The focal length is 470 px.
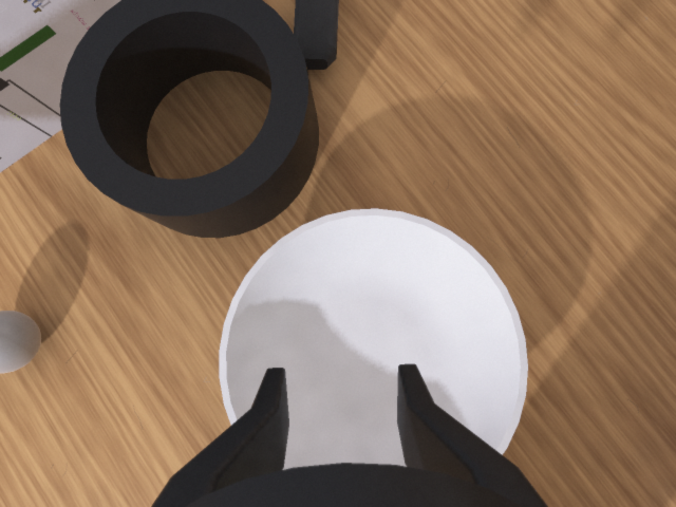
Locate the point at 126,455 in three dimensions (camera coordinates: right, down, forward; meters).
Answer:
(-0.101, 0.097, 0.224)

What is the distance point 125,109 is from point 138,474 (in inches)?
6.87

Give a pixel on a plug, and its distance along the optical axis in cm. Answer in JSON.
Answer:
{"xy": [317, 32], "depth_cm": 23.5}

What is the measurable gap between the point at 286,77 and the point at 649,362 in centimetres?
20.9

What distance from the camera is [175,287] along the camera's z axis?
0.772 feet

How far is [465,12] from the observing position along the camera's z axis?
0.819 ft

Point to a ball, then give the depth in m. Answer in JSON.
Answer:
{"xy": [17, 340], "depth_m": 0.212}

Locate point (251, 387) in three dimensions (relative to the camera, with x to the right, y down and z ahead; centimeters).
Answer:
(-3.8, 5.9, 20.6)

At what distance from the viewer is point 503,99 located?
0.241 metres

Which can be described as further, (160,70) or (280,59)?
(160,70)

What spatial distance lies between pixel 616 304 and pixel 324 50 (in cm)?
18.8

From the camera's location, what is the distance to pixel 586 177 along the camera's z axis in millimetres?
233

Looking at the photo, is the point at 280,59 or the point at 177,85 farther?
the point at 177,85

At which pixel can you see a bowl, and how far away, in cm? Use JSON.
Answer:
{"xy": [369, 323], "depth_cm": 22.4}

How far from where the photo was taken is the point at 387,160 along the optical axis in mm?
240

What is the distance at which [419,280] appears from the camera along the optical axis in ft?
0.725

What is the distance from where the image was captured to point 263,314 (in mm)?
214

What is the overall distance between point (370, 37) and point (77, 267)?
19.4 cm

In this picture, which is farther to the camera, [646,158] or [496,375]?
[646,158]

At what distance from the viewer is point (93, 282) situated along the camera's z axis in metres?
0.238
